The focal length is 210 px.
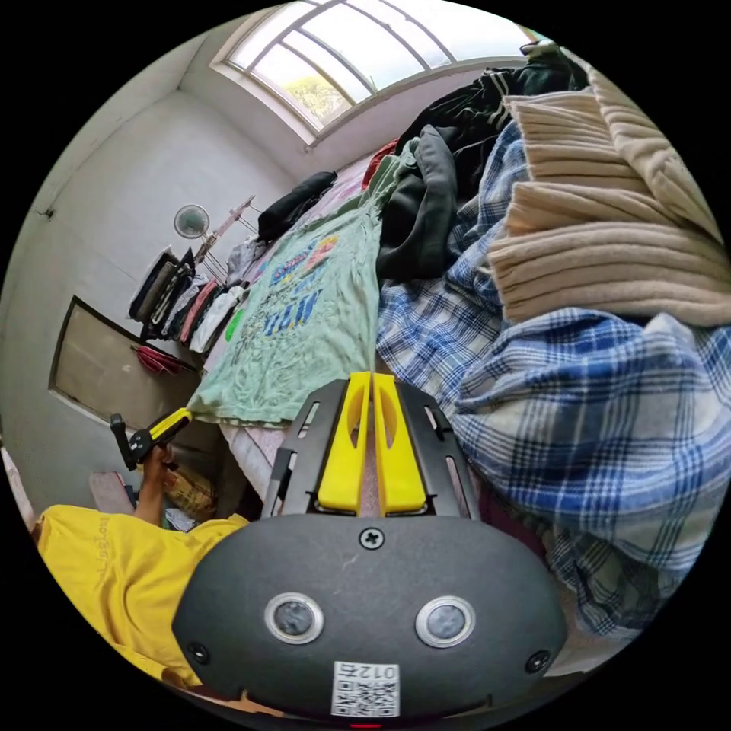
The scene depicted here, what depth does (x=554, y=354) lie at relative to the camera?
76mm

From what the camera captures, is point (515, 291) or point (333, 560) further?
point (515, 291)

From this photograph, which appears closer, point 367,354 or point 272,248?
point 367,354

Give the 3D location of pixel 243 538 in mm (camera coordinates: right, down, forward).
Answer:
(-32, 43, 39)

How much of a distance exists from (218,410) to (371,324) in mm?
501

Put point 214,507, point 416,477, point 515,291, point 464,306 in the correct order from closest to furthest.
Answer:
point 416,477
point 515,291
point 464,306
point 214,507

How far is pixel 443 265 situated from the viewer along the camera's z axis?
26.9 centimetres

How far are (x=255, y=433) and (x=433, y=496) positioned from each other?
40.9cm

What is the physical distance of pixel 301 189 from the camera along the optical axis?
1263mm

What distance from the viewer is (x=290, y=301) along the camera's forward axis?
1.851ft

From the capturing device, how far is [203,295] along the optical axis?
114.9 cm

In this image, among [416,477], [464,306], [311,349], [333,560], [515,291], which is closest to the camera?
[333,560]

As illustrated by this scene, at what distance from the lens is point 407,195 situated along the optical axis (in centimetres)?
33.1

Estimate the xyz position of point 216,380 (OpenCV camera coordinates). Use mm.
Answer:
(-535, 25, 653)

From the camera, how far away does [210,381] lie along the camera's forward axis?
0.686 metres

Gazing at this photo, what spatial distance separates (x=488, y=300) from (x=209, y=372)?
95.9 cm

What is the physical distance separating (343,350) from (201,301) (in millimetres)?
1439

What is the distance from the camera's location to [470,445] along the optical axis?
0.107m

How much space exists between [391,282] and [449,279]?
10.7 centimetres

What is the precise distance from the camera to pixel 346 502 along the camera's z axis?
0.057 meters

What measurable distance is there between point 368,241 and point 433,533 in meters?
0.531

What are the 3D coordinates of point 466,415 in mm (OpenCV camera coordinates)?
(63, 26, 123)
